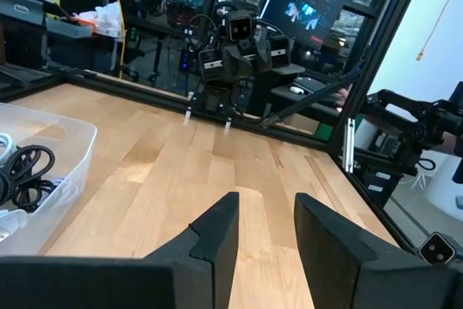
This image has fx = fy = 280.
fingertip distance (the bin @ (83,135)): 340 millimeters
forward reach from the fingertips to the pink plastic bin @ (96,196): no pink plastic bin visible
